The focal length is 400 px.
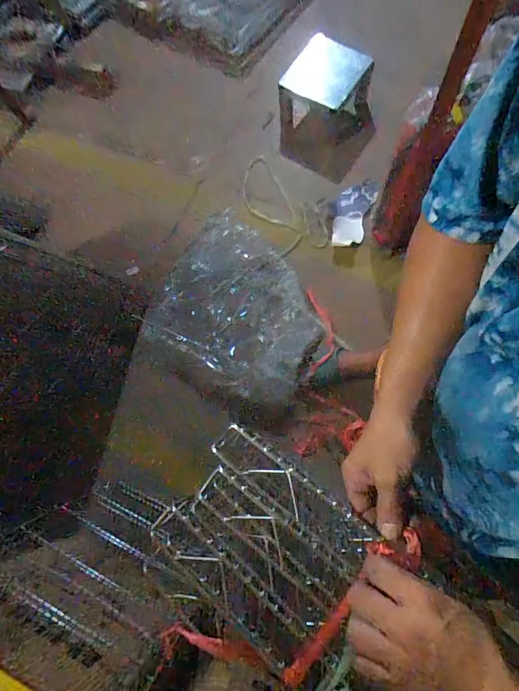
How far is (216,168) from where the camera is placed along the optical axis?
1.597 m

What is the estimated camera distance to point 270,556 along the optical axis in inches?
15.82

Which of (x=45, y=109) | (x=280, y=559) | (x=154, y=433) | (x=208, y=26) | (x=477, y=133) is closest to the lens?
(x=477, y=133)

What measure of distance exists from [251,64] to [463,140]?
1667mm

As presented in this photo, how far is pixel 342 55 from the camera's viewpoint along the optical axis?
154.3cm

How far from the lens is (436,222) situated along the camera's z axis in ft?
1.125

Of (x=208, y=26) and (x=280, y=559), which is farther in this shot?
(x=208, y=26)

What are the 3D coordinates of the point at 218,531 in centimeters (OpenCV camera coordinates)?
(-4.2, 18.9, 41.1)

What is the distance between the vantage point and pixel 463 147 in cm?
30.1

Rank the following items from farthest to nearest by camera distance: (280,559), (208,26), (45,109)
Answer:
(208,26) → (45,109) → (280,559)

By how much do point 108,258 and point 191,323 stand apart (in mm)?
369

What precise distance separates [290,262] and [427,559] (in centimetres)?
126.4

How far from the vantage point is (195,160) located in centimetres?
164.5

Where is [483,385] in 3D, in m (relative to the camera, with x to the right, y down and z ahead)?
(0.174, 0.031, 0.314)

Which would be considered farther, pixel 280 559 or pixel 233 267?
pixel 233 267

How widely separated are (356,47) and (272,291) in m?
0.995

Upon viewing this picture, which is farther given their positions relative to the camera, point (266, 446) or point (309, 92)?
point (309, 92)

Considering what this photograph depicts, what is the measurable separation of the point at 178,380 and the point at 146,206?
0.721 meters

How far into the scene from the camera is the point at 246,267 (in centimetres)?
153.5

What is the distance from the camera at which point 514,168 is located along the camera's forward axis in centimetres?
28.1

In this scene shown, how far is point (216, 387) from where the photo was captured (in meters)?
1.361

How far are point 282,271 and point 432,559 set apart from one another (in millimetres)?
1241

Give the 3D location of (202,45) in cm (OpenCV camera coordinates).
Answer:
(-22.9, -120.5, 161.8)
